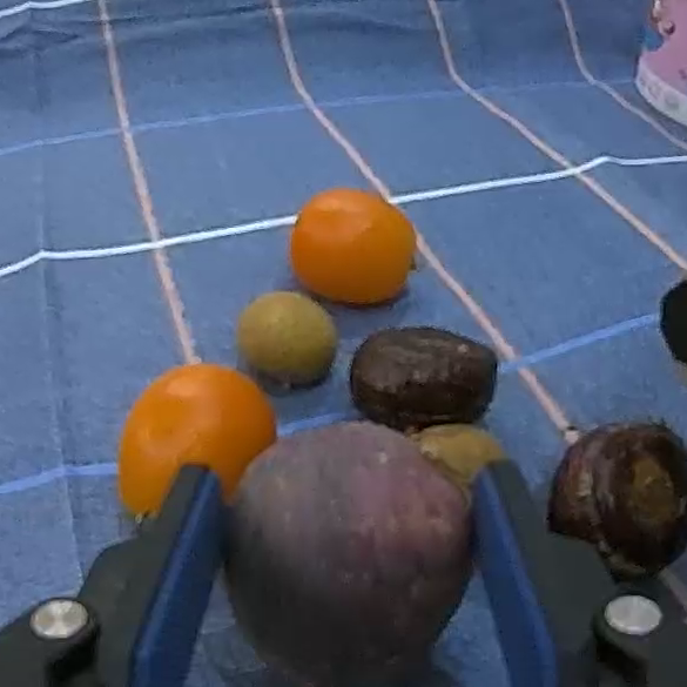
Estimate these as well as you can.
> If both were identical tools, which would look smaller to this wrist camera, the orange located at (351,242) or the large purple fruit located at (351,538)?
the orange
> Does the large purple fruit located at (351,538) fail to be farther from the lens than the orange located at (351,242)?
yes
